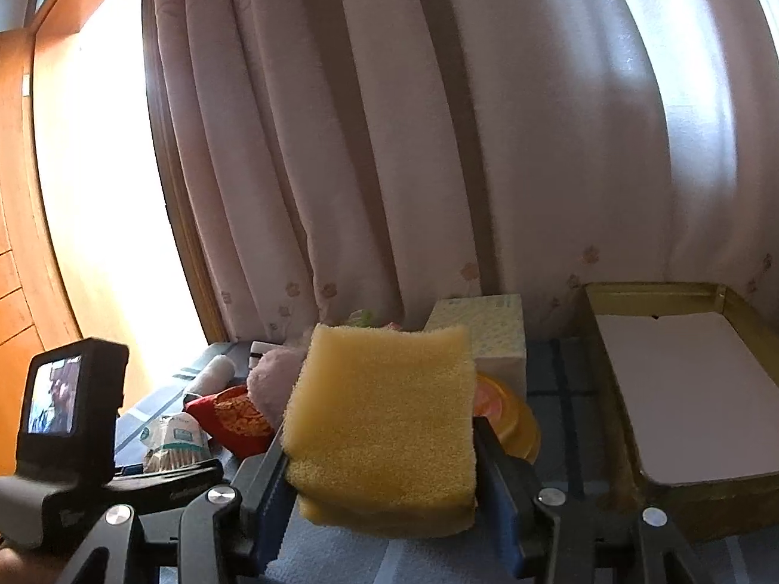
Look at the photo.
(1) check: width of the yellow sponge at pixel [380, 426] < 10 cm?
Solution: Yes
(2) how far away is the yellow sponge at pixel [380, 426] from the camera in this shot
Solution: Its depth is about 9.9 cm.
